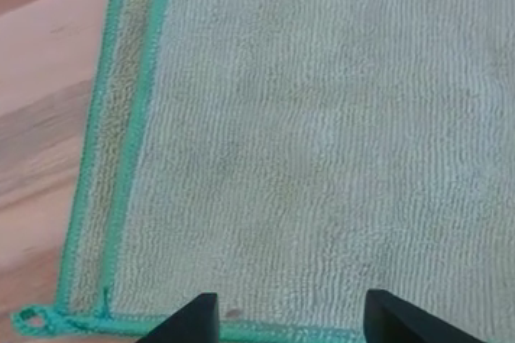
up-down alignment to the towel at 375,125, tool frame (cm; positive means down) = -3.2
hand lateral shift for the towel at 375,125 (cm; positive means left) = -3.8
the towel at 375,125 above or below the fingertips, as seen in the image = above
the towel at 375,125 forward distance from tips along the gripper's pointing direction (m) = 0.083
